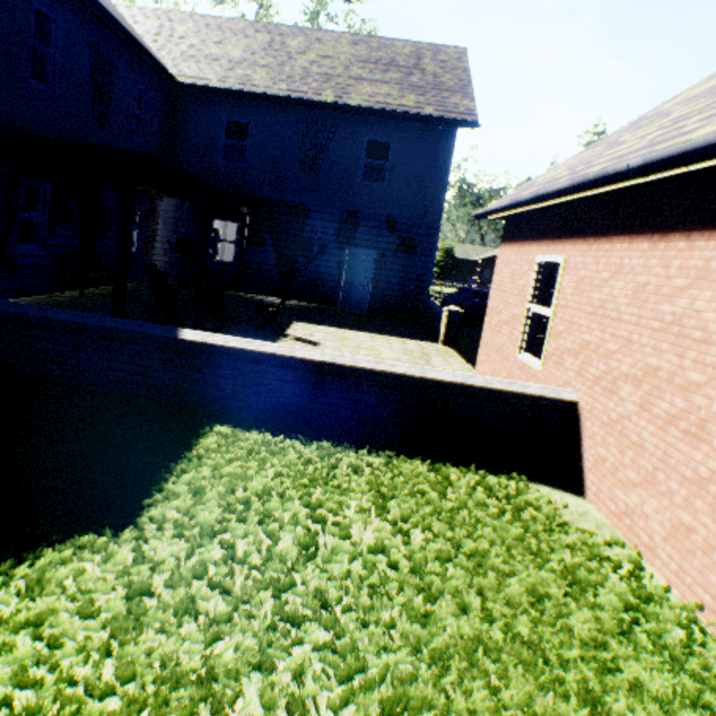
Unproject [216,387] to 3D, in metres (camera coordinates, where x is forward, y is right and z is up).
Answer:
(5.89, -1.70, -0.33)

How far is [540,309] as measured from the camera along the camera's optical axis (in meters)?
7.37

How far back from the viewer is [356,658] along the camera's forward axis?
108 inches

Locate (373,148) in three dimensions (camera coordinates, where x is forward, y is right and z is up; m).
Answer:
(25.95, 0.74, 11.15)

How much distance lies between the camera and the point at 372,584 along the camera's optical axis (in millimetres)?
3379

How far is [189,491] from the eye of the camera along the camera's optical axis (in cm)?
398

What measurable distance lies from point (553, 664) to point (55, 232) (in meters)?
12.6

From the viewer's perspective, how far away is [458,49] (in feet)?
68.7

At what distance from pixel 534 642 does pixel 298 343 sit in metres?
7.98

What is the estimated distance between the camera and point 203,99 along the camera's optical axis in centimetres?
1662

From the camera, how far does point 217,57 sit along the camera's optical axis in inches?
703

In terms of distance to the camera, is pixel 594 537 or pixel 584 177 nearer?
pixel 594 537

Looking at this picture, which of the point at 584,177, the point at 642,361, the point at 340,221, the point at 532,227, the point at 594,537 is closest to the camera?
the point at 594,537

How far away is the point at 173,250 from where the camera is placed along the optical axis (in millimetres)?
17704

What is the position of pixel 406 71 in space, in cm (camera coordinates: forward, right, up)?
(1885, 183, 1114)

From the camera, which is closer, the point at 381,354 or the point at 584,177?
the point at 584,177

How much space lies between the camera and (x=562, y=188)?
6050mm

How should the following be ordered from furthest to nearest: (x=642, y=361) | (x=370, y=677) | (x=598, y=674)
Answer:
(x=642, y=361), (x=598, y=674), (x=370, y=677)

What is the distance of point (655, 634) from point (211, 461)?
344cm

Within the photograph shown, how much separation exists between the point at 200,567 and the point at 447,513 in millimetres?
2161

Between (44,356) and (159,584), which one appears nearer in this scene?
(159,584)

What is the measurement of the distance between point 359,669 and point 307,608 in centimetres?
49

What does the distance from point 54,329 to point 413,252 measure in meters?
13.8
